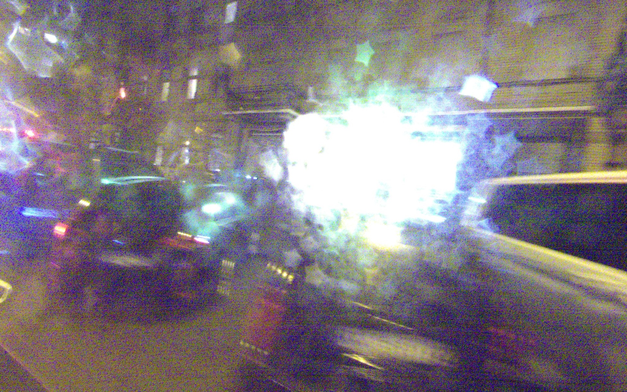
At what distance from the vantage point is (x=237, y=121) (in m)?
14.7

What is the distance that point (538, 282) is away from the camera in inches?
109

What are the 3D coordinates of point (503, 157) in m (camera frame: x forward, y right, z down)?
(9.73, 5.70, -1.36)

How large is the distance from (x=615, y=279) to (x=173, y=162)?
752 inches

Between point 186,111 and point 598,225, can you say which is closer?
point 598,225

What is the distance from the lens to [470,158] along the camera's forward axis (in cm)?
1021

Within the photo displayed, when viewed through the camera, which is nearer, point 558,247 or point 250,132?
point 558,247

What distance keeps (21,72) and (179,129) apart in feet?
25.9

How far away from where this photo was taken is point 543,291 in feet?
8.88

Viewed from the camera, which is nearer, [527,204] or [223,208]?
[527,204]

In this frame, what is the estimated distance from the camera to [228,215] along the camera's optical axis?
14.3 ft

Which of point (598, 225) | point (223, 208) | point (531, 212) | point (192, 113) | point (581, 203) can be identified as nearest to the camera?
point (598, 225)

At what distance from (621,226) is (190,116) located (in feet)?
60.0

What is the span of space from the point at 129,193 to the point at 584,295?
13.8ft

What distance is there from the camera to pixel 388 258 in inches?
135

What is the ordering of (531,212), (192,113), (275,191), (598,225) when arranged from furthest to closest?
1. (192,113)
2. (275,191)
3. (531,212)
4. (598,225)

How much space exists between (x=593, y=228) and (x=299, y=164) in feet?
38.3

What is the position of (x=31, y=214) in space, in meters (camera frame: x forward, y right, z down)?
(4.78, -4.20, 0.13)

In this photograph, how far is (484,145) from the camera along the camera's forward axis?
32.7 feet

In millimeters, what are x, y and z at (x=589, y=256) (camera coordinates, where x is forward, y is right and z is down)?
(2372, 2025, 365)

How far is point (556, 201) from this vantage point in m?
2.96

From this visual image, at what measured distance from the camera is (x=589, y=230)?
2372mm

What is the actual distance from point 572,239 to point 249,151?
45.3 ft
